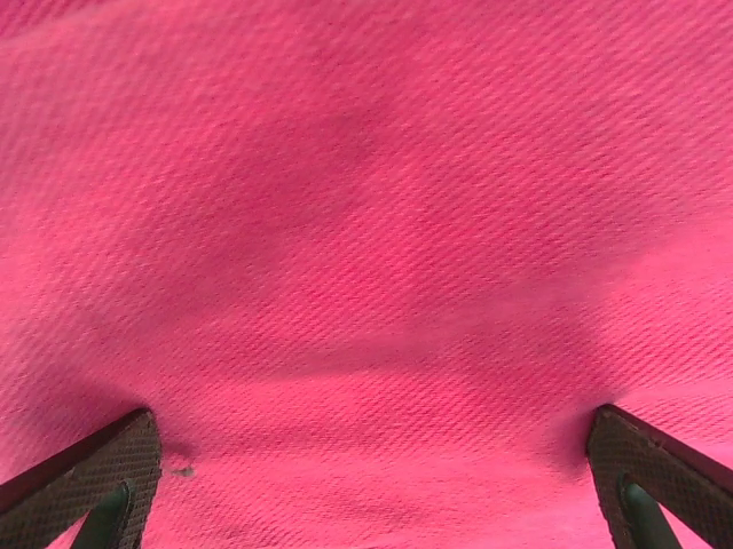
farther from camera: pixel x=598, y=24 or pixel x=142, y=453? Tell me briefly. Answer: Pixel x=142, y=453 is more distant.
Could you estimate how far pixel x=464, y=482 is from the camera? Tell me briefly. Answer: That's 100 millimetres.
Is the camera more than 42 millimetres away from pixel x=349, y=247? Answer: yes
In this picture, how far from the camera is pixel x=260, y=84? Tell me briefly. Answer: Estimated at 70 millimetres.
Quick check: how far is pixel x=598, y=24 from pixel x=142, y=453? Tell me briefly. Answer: Looks like 112 millimetres.
